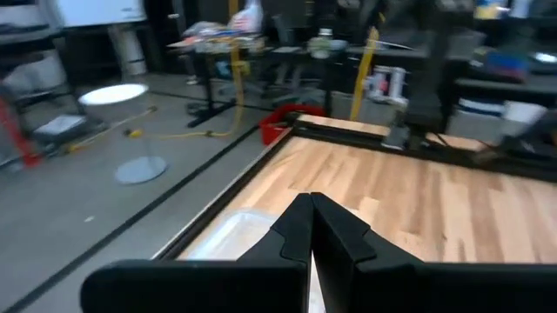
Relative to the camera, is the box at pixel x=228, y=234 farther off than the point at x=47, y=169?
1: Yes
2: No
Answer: 2
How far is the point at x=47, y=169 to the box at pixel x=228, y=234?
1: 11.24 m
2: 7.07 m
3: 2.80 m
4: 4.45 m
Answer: 3
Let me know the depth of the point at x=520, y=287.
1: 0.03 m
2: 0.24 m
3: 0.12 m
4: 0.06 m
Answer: 1
